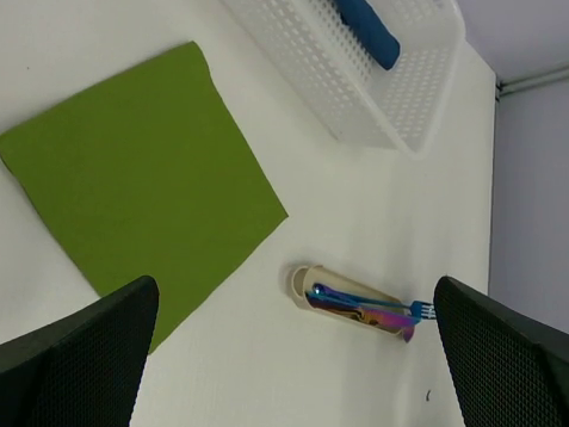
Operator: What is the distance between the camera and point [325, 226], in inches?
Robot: 21.2
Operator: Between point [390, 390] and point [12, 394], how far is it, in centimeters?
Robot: 59.0
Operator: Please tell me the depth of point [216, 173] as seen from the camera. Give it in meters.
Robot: 0.441
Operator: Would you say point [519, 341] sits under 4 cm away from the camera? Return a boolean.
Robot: False
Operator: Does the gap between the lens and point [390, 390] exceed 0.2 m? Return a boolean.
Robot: True
